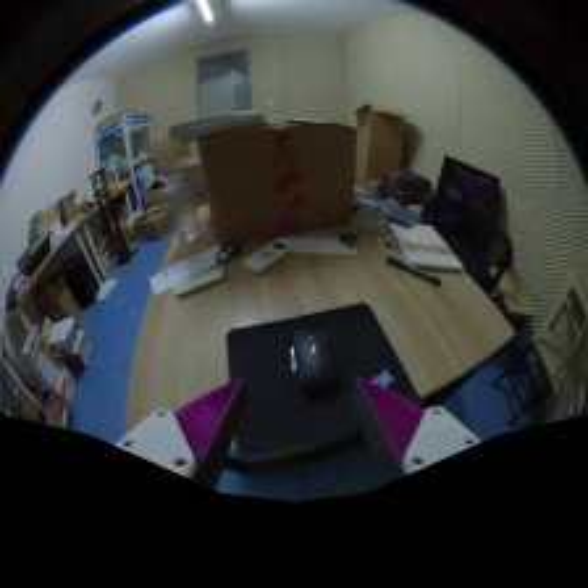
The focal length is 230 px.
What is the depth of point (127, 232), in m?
2.287
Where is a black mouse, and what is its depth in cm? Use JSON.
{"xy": [313, 353], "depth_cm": 30.0}
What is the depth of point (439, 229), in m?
1.264
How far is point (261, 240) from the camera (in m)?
0.616
